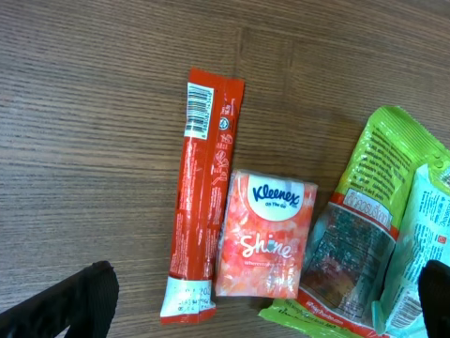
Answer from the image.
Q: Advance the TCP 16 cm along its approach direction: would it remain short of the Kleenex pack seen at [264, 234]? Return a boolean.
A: False
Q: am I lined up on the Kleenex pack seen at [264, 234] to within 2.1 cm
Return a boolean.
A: False
